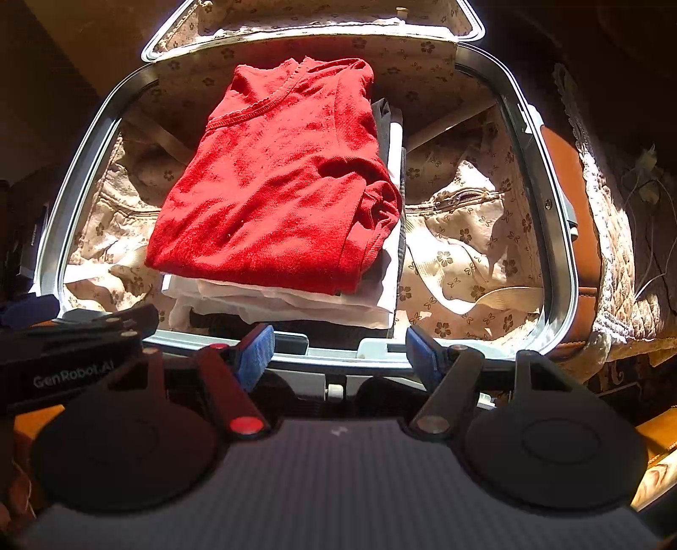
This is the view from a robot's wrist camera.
Query: What's the range from the camera to pixel (595, 371)?
1: 37.0 cm
2: 17.6 cm
Result: 1
Query: From the camera, how far is pixel (268, 169)?
1: 14.9 cm
2: 23.0 cm
Result: 2
Query: What distance is pixel (84, 259) from the camera at?
1: 27.3 cm
2: 17.9 cm
Result: 1
Query: At what distance from the camera does pixel (140, 62) appear?
1: 7.6 cm
2: 31.4 cm
3: 63.6 cm
4: 15.5 cm
Result: 2
Query: So which is further, pixel (571, 266) or pixel (433, 213)?
1: pixel (571, 266)
2: pixel (433, 213)
Result: 2
Query: How far apart, point to point, are pixel (84, 259) and pixel (140, 62)?
1: 28.4 cm
2: 92.0 cm
3: 51.2 cm
4: 15.8 cm
Result: 1
Query: Estimate the distance between the camera and pixel (289, 209).
1: 10.4 cm
2: 21.1 cm
Result: 2
Query: Distance from pixel (595, 371) to pixel (289, 209)?
1: 52.9 cm
2: 28.9 cm
Result: 1
